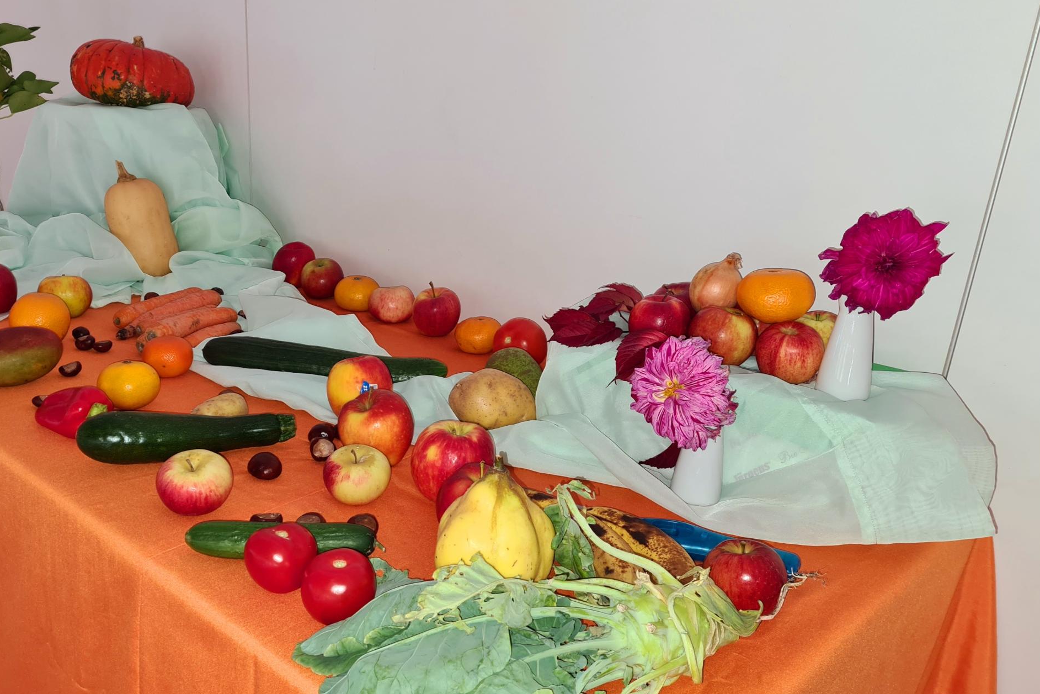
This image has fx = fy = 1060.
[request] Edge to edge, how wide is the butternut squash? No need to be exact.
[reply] 10 centimeters.
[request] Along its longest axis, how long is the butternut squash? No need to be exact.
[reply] 20 centimeters.
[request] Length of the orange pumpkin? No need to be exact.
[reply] 22 centimeters.
